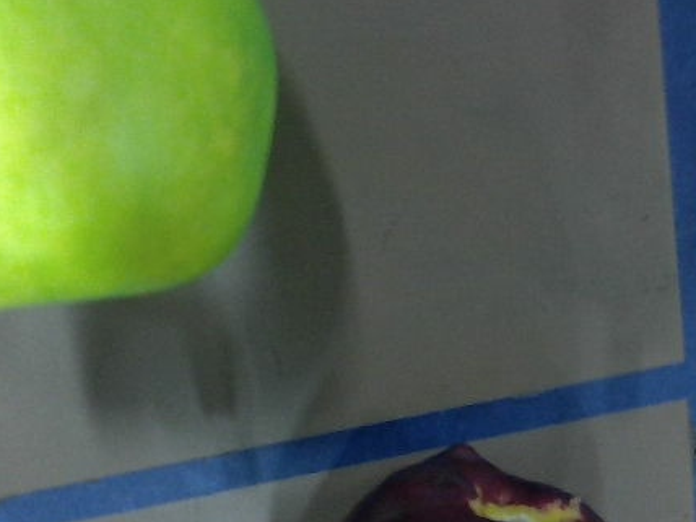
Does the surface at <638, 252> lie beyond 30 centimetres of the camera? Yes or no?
No
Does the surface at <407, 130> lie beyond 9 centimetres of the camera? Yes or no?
Yes
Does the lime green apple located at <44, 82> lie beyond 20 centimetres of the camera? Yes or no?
No
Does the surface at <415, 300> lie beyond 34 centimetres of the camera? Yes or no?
No
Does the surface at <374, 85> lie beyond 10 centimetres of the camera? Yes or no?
Yes
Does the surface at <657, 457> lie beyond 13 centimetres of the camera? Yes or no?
Yes
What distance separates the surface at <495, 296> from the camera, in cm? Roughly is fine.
Roughly 18 centimetres
